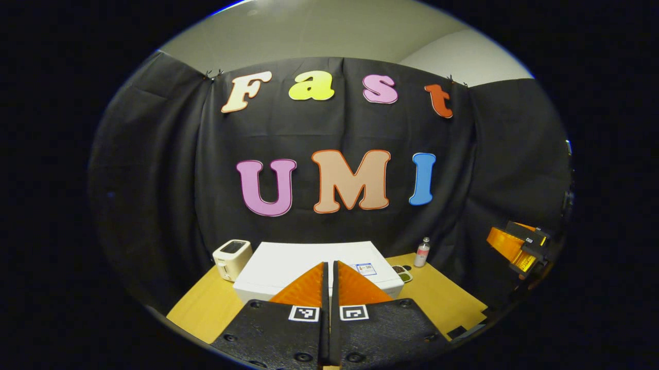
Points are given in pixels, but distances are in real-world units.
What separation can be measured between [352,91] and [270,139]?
500 millimetres

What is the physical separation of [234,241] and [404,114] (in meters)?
1.108

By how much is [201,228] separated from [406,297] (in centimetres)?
108.8

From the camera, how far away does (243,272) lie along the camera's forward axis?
0.325 m

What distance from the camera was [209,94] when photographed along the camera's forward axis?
0.632m

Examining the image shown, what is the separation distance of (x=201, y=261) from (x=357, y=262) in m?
0.913

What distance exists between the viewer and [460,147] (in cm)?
71.9

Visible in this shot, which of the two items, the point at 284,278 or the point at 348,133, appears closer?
the point at 284,278

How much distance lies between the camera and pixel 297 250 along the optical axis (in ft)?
1.580

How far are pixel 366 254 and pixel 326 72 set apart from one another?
98.3 centimetres

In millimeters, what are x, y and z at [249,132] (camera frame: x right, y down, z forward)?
(-383, -310, 692)

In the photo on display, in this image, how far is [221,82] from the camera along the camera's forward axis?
0.630 m

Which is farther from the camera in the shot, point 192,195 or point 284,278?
point 192,195

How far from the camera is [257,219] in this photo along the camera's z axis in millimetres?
739

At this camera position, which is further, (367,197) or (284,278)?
(367,197)

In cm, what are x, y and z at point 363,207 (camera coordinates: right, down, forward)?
(16.1, 9.9, 74.1)

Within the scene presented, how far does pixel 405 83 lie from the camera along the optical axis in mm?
700

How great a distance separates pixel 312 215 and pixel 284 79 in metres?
0.821

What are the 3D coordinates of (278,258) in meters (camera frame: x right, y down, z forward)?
(-0.146, 0.229, 0.421)

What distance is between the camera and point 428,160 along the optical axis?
72.7cm

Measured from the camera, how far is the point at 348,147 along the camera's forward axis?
72.8 centimetres
